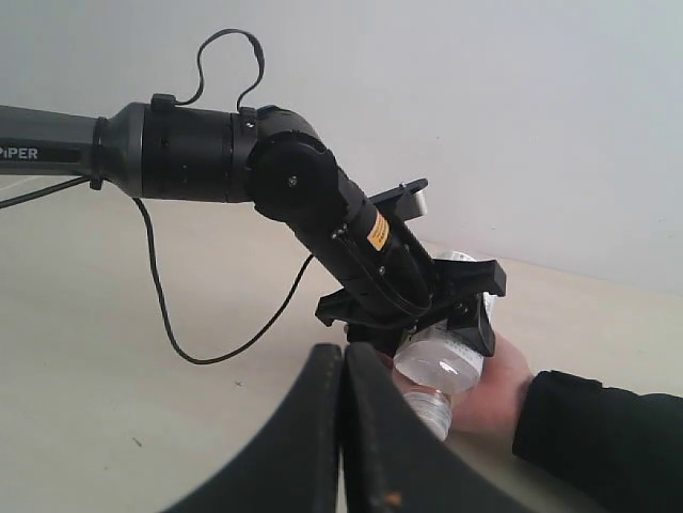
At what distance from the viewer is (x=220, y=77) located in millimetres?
872

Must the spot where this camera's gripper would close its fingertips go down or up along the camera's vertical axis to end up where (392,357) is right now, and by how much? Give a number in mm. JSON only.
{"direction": "down", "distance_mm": 68}

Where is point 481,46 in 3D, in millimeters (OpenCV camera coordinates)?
(179, -239, 669)

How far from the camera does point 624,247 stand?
2.312ft

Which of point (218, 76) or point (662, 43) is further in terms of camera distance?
point (218, 76)

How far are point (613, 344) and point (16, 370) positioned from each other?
661 millimetres

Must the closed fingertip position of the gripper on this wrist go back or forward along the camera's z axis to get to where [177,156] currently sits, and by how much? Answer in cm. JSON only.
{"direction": "forward", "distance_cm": 20.0}

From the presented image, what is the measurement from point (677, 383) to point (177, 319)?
563mm

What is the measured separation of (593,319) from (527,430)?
290 mm

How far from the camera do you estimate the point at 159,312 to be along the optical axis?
2.156 feet

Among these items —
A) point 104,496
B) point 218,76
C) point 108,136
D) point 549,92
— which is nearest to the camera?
point 108,136

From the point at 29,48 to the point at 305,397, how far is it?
119.0cm

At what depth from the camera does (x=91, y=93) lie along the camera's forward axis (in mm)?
1021

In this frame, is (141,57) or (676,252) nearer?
(676,252)

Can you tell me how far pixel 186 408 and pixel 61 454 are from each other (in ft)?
0.36

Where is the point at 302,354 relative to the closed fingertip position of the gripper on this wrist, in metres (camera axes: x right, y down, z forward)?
(-0.041, 0.101, 0.471)

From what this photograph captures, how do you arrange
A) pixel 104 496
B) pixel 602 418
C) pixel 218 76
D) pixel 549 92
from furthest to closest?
pixel 218 76 → pixel 549 92 → pixel 104 496 → pixel 602 418

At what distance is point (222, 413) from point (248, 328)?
13.3 cm

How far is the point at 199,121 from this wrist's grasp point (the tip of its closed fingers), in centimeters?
25.1

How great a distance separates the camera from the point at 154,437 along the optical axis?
486mm

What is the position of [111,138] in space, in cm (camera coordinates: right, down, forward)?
(-13.8, -5.9, 32.1)

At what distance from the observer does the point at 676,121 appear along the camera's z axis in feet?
2.01

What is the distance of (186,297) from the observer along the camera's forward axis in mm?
689

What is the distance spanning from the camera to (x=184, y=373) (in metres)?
0.56

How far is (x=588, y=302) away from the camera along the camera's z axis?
2.262 feet

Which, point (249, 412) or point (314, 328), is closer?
point (249, 412)

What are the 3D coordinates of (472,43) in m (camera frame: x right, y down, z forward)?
(0.168, -0.244, 0.672)
